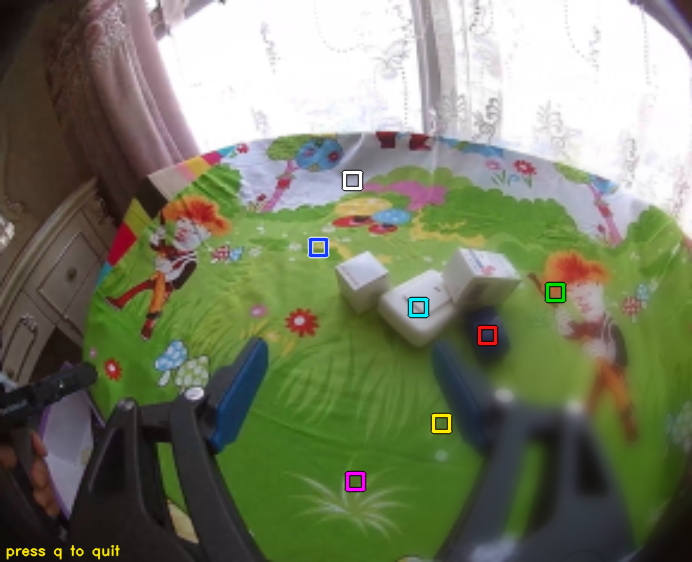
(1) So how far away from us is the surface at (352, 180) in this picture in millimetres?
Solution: 467
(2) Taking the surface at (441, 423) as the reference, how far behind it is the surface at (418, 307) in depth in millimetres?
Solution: 53
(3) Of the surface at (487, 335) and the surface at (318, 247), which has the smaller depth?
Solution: surface at (487, 335)
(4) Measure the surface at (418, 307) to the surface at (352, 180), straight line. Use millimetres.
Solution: 309
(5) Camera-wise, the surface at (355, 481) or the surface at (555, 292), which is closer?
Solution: surface at (355, 481)
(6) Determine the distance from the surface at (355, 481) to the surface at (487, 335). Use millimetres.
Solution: 166
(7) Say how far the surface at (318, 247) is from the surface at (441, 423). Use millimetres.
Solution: 263
